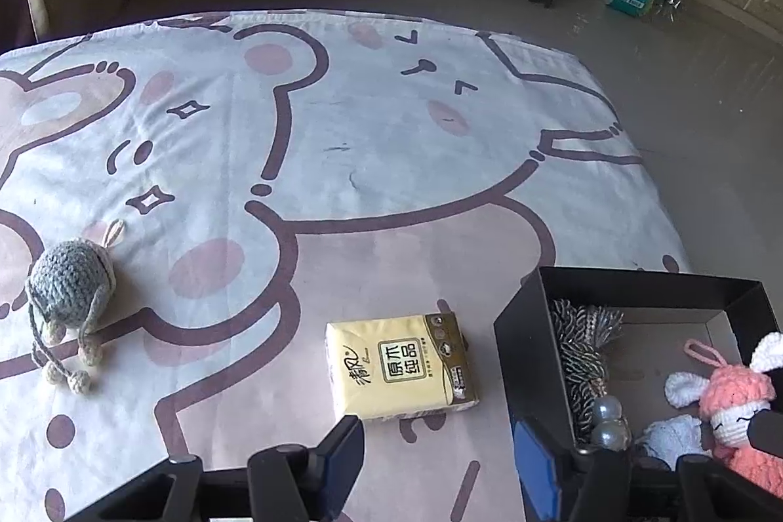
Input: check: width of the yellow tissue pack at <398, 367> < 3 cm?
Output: no
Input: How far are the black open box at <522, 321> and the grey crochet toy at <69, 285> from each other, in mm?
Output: ~254 mm
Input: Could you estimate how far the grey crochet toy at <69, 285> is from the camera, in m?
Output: ~0.209 m
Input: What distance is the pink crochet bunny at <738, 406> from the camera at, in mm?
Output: ~273 mm
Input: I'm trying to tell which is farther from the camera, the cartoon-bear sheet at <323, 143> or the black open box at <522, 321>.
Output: the cartoon-bear sheet
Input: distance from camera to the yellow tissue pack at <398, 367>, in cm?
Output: ~25.6 cm
